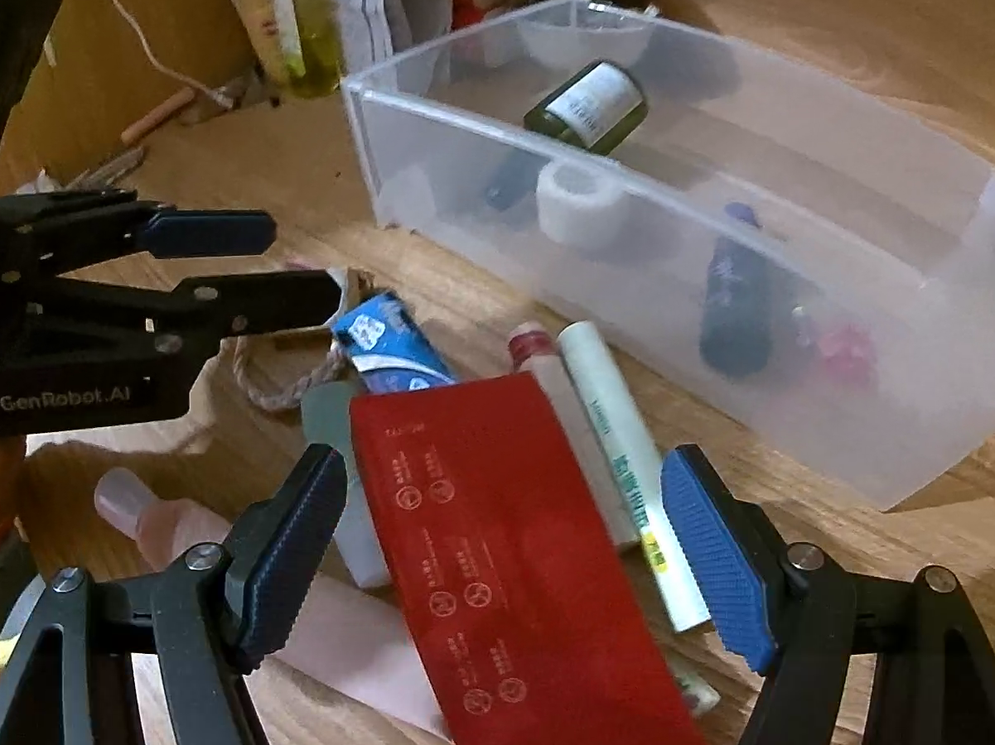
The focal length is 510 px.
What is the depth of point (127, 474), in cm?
13.7
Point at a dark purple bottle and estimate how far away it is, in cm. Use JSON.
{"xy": [738, 305], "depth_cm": 12.8}
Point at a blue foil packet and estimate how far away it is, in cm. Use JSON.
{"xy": [390, 346], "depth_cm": 17.3}
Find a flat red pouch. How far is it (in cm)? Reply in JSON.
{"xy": [519, 594], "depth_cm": 10.5}
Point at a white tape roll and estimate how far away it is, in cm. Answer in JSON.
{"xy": [581, 201], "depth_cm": 14.6}
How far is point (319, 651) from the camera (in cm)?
11.0
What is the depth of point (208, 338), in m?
0.122
